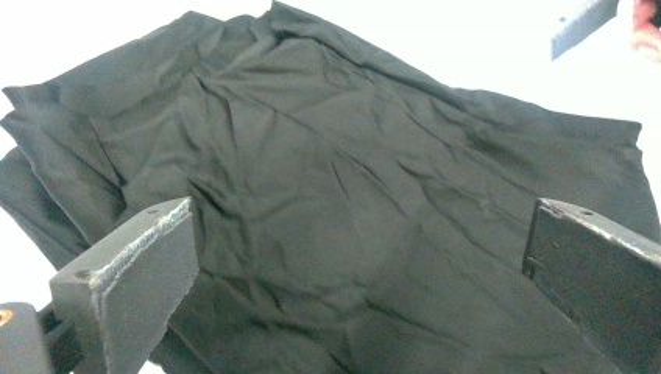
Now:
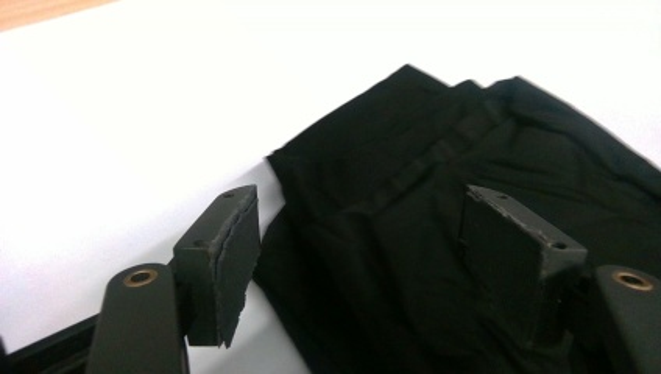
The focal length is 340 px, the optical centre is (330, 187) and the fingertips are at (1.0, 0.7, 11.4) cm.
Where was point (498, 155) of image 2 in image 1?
[254, 63]
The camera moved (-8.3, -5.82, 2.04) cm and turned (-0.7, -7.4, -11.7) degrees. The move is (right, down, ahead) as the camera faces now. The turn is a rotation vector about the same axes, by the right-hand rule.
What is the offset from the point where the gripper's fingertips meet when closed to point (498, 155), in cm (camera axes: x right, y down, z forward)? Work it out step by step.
In image 1: (254, 63)
Lens distortion: small
Without the rotation = (254, 63) rotated by (0.7, 7.4, 11.7) degrees = (325, 52)
Disparity in x = 325 - 498 = -173 px
Pixels from centre = 325 - 330 = -5 px
Depth = (focal length * move right - pixels from centre * move ahead) / disparity = (340 * (-8.3) - (-5) * 2.04) / (-173) = (-2822 - (-10.2)) / (-173) = -2811.8 / (-173) = 16.3 cm
Right of the camera = (x - centre x) * depth / focal length = (498 - 330) * 16.3 / 340 = 8.1 cm
Down from the camera = (y - centre y) * depth / focal length = (155 - 187) * 16.3 / 340 = -1.5 cm
From the fingertips = (right, down, depth) - fingertips = (8.1, -1.5, 16.3) - (1.0, 0.7, 11.4) = (7.1, -2.2, 4.9) cm
Would closing now pinch that exact spot? no
